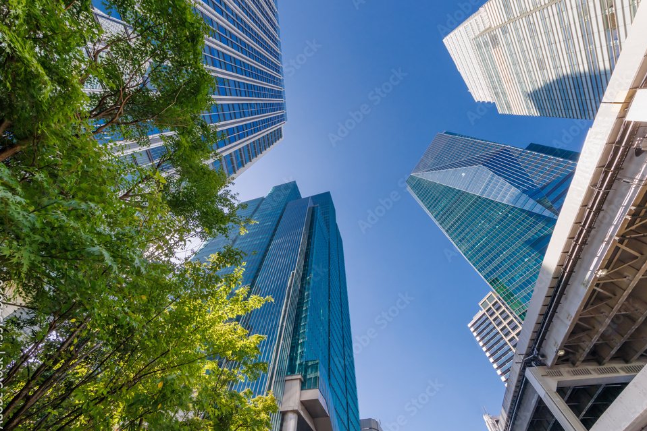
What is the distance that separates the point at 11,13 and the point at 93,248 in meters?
3.11

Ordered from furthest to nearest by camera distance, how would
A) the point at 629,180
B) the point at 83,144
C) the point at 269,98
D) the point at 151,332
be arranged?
1. the point at 269,98
2. the point at 629,180
3. the point at 151,332
4. the point at 83,144

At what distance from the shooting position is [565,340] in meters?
14.9

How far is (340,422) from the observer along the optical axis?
38.1 metres

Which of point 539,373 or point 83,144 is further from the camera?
point 539,373

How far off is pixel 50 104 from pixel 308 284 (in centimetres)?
5119

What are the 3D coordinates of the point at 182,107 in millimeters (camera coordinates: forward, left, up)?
(6500, 3605, 2752)

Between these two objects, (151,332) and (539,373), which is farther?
(539,373)

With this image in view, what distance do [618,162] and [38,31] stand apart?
17138 mm

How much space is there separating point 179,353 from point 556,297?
17.8 meters

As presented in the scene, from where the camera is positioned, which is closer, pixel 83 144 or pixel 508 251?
pixel 83 144

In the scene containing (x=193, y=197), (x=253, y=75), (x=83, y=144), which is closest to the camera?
(x=83, y=144)

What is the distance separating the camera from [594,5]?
41292 mm

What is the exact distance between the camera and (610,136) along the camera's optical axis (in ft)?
33.3

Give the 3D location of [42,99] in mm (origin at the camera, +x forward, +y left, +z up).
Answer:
(3435, 3824, 1576)

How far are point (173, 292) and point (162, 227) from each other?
141cm

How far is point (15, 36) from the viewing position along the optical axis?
2.97 metres

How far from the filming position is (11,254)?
2992 mm

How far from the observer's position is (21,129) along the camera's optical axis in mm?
3719

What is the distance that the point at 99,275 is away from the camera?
3445 millimetres

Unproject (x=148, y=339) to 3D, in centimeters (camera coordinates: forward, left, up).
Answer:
(474, 325, -230)

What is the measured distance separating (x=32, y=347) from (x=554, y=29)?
76092 millimetres

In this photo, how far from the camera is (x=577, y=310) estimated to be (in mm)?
13352
